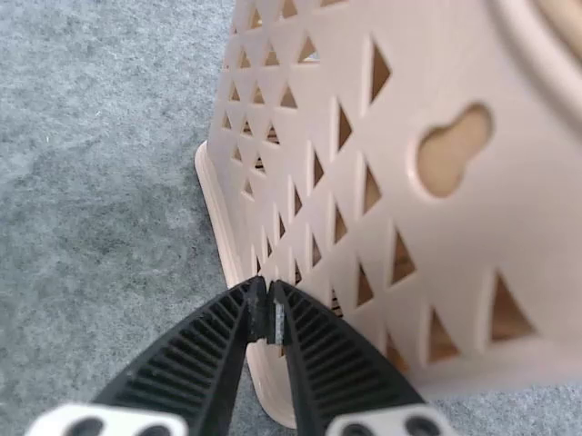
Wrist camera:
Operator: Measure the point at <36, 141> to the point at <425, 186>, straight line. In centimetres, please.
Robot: About 18.9 centimetres apart.
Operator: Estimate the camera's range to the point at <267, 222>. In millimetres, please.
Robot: Estimated at 147 millimetres.
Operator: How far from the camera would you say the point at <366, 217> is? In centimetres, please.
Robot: Approximately 9.3 centimetres.
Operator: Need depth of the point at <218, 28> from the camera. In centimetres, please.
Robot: About 26.2 centimetres from the camera.
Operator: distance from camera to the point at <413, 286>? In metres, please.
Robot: Its depth is about 0.083 metres.
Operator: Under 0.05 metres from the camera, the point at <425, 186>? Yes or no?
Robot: no
